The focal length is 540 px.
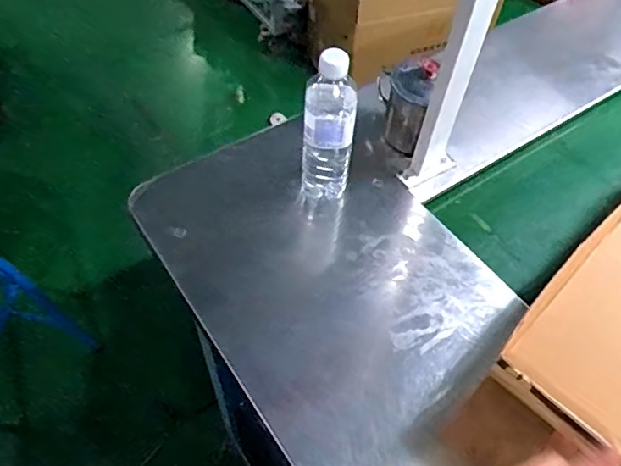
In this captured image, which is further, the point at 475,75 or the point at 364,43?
the point at 364,43

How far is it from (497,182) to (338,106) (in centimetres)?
29.9

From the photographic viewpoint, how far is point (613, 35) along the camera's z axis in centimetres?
96.4

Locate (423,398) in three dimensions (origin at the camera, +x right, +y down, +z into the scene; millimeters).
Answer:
(122, 180, 585)

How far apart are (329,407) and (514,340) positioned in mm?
227

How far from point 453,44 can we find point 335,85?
0.141 meters

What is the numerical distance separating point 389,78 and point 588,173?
33.6 centimetres

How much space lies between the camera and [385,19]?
1.687 metres

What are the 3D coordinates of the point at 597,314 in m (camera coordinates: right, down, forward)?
(0.324, 0.092, 0.609)

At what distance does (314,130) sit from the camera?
657 millimetres

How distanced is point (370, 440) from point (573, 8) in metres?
0.876

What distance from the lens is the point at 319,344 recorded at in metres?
0.635

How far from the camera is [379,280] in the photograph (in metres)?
0.685

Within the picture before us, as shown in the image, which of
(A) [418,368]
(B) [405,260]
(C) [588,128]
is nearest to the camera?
(A) [418,368]

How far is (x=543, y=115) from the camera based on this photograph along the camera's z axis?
87.9 centimetres

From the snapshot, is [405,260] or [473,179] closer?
[405,260]

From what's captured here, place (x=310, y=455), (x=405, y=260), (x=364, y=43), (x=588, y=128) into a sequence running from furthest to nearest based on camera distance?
(x=364, y=43), (x=588, y=128), (x=405, y=260), (x=310, y=455)

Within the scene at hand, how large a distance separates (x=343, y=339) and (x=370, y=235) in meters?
0.155

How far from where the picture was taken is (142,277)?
1278 millimetres

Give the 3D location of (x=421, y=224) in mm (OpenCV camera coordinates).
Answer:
(152, -11, 739)

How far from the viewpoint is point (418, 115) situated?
0.770m

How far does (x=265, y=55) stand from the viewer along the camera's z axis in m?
2.135

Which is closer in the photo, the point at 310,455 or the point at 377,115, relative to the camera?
the point at 310,455
